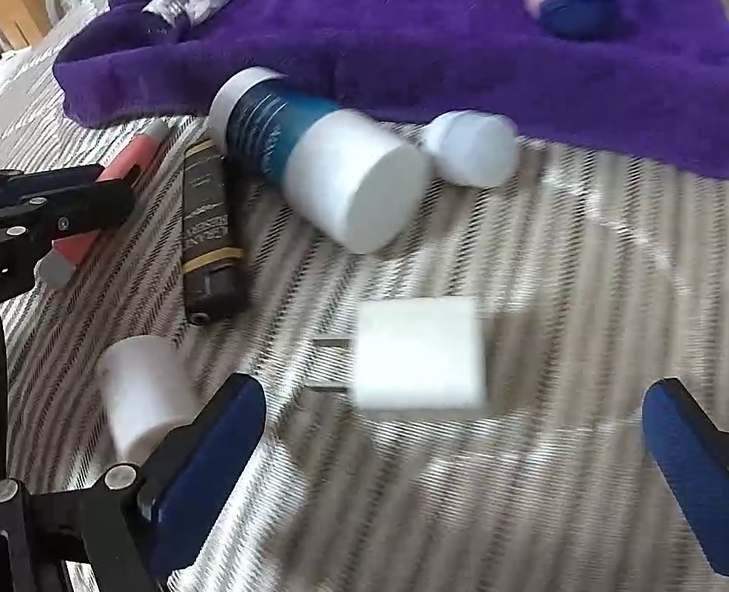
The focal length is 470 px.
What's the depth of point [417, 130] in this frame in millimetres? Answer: 161
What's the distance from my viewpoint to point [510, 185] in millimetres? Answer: 143
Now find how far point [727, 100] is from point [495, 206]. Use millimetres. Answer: 85
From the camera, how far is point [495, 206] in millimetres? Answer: 141
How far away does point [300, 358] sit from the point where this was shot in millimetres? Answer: 135
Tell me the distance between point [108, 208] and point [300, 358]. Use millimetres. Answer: 105
